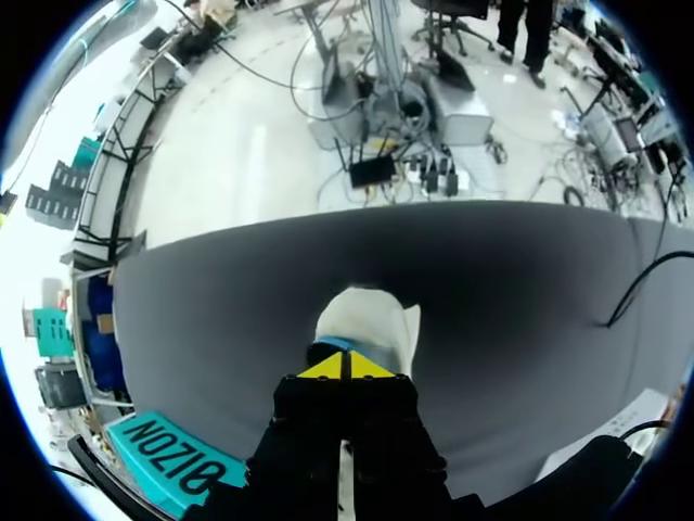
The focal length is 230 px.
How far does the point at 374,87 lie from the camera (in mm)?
712

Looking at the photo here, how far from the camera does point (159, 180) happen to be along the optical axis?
4.965ft

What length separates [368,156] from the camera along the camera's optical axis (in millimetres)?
928

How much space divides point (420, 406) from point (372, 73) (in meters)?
1.144

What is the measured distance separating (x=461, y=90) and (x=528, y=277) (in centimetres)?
90.6

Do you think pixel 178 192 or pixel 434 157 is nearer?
pixel 434 157

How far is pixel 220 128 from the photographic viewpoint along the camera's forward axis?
54.15 inches

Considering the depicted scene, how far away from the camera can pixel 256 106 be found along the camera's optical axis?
4.289ft

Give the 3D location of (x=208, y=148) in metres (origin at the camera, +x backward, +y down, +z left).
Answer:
(-1.372, -0.921, 1.085)

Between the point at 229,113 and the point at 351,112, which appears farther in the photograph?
the point at 229,113

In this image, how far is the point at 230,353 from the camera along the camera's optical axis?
275 mm

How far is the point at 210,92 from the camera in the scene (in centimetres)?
154.0

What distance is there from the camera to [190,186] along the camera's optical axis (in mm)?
1366

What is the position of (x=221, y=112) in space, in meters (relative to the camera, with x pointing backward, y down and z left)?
(-1.415, -1.321, 1.083)

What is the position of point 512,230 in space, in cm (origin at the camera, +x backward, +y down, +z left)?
(-21.1, -4.1, -18.8)

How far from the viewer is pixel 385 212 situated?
246mm

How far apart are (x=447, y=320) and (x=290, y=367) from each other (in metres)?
0.189

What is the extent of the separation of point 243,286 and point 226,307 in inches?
1.77

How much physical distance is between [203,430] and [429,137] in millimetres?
1240

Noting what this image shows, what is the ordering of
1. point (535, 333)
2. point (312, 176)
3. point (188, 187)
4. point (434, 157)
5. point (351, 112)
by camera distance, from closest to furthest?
point (535, 333)
point (351, 112)
point (434, 157)
point (312, 176)
point (188, 187)

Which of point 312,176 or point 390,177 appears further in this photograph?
point 312,176

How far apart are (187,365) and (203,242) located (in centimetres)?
21.4

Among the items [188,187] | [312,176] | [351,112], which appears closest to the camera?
[351,112]
